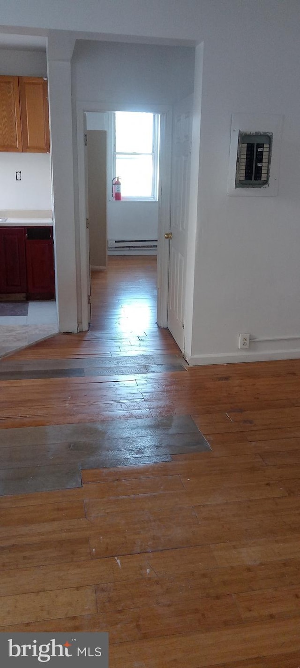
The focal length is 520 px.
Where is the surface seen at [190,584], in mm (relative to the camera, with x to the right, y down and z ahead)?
(156, 964, 1992)

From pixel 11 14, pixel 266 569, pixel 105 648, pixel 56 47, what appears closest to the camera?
pixel 105 648

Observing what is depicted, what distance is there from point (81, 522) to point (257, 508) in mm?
822

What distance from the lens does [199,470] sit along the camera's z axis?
2.73 m

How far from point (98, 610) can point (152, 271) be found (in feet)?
20.6

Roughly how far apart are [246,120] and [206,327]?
5.05 feet

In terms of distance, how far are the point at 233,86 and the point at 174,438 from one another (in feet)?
8.01

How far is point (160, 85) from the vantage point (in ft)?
14.9

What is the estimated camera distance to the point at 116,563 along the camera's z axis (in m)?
2.09

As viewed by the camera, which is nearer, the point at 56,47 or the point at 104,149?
the point at 56,47

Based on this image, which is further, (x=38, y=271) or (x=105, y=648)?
(x=38, y=271)

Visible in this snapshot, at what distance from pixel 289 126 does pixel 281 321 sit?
4.88ft

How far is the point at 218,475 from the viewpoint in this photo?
270 centimetres

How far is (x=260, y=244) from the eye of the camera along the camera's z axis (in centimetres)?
400

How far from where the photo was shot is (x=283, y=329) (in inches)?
168

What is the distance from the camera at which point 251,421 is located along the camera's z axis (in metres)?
3.26

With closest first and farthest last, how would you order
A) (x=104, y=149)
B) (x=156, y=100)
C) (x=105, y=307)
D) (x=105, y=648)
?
1. (x=105, y=648)
2. (x=156, y=100)
3. (x=105, y=307)
4. (x=104, y=149)

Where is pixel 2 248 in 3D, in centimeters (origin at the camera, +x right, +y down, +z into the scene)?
(-164, -95, 573)

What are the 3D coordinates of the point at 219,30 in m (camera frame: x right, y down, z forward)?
(0.47, -2.04, 3.48)

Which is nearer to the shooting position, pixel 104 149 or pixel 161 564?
pixel 161 564

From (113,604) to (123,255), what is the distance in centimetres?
764

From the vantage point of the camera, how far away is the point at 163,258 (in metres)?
4.93

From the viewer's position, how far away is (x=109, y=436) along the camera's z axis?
304cm
